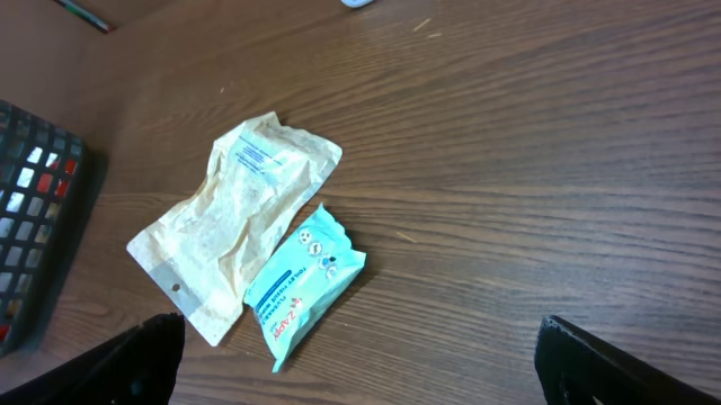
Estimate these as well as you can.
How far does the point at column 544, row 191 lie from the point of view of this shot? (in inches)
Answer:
9.9 in.
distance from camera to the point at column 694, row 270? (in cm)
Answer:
20.1 cm.
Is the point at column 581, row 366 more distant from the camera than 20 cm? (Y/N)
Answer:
N.
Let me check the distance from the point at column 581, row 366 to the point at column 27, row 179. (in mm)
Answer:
679 mm.
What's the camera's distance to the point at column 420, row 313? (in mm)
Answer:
271 mm.
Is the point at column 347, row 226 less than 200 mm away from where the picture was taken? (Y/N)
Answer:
N.
